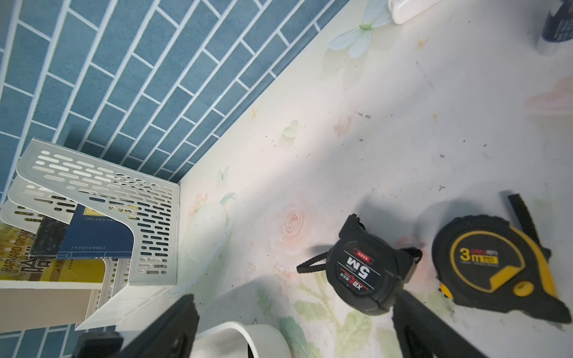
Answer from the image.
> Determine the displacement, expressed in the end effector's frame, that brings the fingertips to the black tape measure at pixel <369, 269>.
right by 6.9 cm, down by 5.3 cm and forward by 6.6 cm
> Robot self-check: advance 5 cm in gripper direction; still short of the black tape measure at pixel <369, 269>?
yes
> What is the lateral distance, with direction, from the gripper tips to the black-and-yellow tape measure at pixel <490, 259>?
right by 13.9 cm
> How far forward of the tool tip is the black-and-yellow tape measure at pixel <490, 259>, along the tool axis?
4.3 cm
